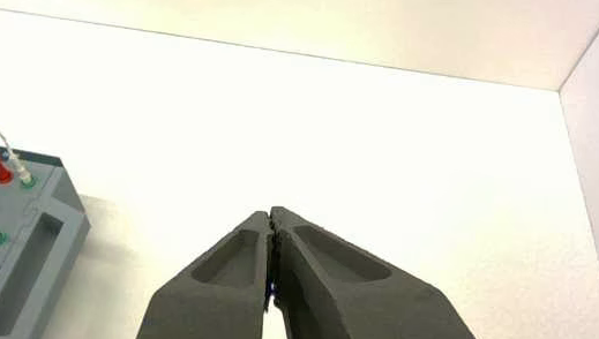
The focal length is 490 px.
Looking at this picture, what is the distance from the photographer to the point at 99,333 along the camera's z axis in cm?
42.1

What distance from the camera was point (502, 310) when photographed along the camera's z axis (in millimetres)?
480

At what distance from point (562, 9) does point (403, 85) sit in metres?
0.185

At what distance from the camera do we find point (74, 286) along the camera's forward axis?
1.452 feet

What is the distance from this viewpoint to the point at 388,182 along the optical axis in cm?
54.9

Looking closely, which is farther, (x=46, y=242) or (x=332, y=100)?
(x=332, y=100)

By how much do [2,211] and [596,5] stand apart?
620 millimetres

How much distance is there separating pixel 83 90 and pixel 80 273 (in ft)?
0.809

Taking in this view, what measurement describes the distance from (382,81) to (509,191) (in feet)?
0.652

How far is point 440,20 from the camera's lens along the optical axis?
589 mm

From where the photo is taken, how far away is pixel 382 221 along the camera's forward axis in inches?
20.45

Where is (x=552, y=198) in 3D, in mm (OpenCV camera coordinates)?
(265, 30, 560)

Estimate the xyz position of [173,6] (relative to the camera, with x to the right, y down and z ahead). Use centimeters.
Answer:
(-16.6, -21.5, 61.9)

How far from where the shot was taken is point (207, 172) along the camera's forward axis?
1.743 feet

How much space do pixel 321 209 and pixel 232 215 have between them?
0.304 ft

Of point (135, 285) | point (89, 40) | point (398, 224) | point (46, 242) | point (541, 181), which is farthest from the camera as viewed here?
point (89, 40)

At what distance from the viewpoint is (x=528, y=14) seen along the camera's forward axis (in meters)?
0.569

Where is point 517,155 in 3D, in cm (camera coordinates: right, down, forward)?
(24.4, -1.8, 59.1)

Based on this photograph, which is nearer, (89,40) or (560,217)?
(560,217)

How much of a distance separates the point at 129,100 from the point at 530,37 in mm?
477

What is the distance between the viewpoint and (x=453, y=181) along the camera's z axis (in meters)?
0.559

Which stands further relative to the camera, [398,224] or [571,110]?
[571,110]

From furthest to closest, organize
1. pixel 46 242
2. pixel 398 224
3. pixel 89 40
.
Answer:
1. pixel 89 40
2. pixel 398 224
3. pixel 46 242
